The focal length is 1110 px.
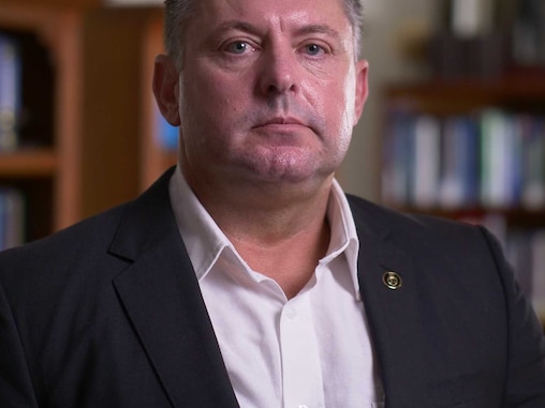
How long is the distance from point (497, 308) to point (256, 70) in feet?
1.51

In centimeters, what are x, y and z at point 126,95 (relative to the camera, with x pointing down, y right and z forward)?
(-36, -49, 368)

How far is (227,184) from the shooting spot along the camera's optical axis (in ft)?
4.51

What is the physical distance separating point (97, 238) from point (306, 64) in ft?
1.10

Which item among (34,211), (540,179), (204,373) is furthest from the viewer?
(540,179)

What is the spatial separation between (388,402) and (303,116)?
14.1 inches

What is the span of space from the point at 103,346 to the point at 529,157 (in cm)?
345

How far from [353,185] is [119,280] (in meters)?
3.77

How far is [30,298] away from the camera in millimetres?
1292

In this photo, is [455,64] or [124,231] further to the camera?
[455,64]

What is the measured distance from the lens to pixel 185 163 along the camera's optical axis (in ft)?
4.78

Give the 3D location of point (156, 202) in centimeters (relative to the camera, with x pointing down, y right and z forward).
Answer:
(0, -15, 145)

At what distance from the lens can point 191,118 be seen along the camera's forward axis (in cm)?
139

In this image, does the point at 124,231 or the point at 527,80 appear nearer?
the point at 124,231

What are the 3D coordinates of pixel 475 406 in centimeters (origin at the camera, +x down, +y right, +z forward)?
(25, 25, 140)

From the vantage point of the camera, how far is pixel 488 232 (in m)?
1.57

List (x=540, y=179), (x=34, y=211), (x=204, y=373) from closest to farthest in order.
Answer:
(x=204, y=373) < (x=34, y=211) < (x=540, y=179)

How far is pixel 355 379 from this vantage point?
53.7 inches

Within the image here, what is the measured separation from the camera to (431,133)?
4.57 m

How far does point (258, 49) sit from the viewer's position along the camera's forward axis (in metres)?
1.36

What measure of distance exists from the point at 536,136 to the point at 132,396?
3.47 metres

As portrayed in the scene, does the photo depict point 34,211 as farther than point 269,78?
Yes

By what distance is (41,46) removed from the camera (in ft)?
11.5
